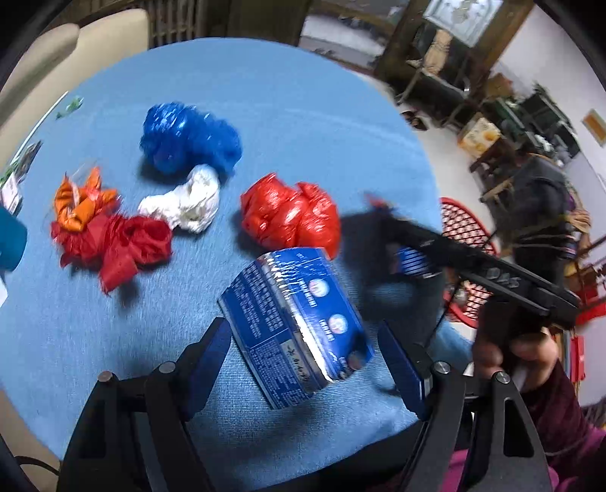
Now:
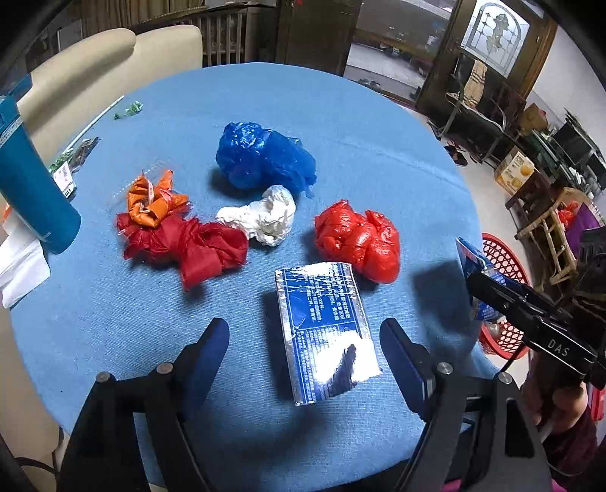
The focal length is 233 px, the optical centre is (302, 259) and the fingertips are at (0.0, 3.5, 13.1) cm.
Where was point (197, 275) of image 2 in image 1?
[115, 278]
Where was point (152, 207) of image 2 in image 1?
[77, 210]
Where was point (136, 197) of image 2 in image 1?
[62, 203]
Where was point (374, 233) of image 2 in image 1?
[305, 208]
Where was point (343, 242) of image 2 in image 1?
[270, 220]
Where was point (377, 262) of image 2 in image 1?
[310, 240]
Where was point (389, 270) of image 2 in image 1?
[326, 247]
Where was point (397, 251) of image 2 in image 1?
[334, 225]
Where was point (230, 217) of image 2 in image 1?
[153, 207]
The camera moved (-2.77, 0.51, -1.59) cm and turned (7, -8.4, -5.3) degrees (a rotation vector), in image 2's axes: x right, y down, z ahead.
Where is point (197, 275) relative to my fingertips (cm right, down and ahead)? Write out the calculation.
Same point in image 1: (115, 278)
Lens distortion: too large to triangulate
Depth ≈ 13.6 cm
Right of the camera ≈ -6.6 cm
Down from the camera ≈ 1.0 cm
Offset = (right, down, depth) − fingertips = (-6.6, 1.0, 13.6) − (0.0, 3.5, 13.1) = (-6.6, -2.5, 0.5) cm
Would closing now pinch that exact spot? no
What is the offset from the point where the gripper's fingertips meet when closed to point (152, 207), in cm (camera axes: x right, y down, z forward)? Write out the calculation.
Same point in image 1: (77, 210)
Lens distortion: too large to triangulate
Depth ≈ 14.8 cm
Right of the camera ≈ -11.5 cm
Down from the camera ≈ -4.0 cm
Offset = (right, down, depth) − fingertips = (-11.5, -4.0, 14.8) − (0.0, 3.5, 13.1) = (-11.5, -7.5, 1.7) cm
Would closing now pinch that exact spot? no
